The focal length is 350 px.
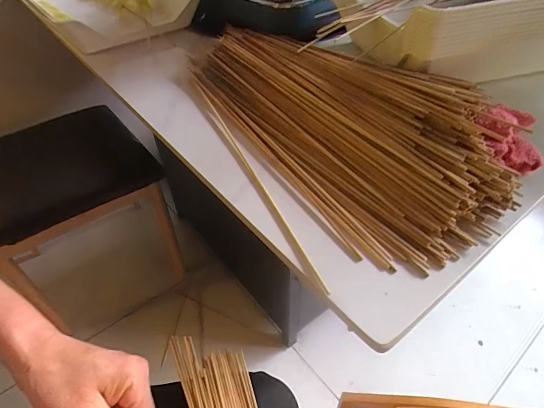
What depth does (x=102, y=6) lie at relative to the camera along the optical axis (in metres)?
0.74

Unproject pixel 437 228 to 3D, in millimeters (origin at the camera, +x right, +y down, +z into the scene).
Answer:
(131, 19, 276)

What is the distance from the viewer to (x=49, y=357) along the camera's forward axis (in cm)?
25.6

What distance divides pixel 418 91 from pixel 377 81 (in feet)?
0.16

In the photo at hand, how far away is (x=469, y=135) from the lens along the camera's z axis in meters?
0.30

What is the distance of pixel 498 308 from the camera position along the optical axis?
1027mm

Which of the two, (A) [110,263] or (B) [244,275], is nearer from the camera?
(A) [110,263]

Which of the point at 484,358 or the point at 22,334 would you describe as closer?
the point at 22,334

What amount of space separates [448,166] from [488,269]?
980 mm

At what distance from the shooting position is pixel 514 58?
43.2 centimetres

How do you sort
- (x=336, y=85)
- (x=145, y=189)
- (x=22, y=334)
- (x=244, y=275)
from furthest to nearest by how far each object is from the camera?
(x=244, y=275) > (x=145, y=189) > (x=336, y=85) > (x=22, y=334)

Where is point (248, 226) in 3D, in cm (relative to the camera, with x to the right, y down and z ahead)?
(-2.0, 2.0, 30.9)

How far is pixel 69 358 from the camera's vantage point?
10.18 inches

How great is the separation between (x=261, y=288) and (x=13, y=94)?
3.152ft

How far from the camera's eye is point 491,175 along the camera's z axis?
11.27 inches

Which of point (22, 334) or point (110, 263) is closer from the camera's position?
point (22, 334)

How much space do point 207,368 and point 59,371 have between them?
20.9cm

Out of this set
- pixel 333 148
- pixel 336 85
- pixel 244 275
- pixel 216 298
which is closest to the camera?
pixel 333 148

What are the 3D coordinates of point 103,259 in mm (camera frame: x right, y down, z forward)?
(-533, 176, 1107)

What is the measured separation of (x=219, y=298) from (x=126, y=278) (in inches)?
12.40

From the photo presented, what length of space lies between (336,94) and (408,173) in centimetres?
13.3

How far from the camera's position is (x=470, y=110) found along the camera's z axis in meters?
0.31

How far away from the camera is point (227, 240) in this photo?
122.6 centimetres
